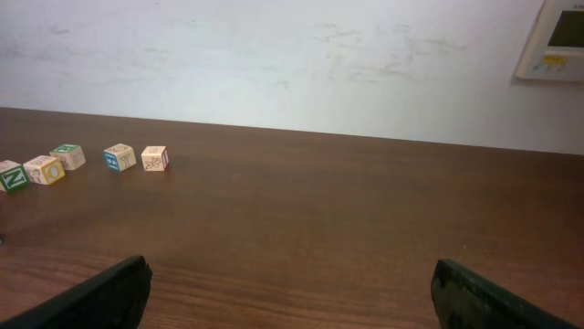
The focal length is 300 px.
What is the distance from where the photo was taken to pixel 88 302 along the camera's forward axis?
6.7 cm

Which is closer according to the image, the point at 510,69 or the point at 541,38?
the point at 541,38

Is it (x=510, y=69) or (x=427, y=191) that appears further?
(x=510, y=69)

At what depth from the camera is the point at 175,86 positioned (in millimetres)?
618

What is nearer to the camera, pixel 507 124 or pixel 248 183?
pixel 248 183

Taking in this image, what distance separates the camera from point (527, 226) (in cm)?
38.2

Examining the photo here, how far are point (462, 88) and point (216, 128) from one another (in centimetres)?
48.5

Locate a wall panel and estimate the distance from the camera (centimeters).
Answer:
[557,41], 47.9 centimeters

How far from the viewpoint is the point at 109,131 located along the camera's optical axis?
0.591m

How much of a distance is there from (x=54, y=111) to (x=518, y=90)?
0.970 metres

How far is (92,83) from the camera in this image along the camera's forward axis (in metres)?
0.634

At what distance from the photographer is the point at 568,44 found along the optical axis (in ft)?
1.570

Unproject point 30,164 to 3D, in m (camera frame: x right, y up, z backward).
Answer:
(-0.364, -0.002, -0.413)

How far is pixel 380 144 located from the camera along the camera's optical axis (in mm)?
581

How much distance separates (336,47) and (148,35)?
0.365m

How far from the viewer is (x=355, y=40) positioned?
53.0 cm

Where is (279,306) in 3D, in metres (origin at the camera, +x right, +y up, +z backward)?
(-0.009, -0.131, -0.270)

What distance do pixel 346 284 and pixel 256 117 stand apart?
0.418 metres
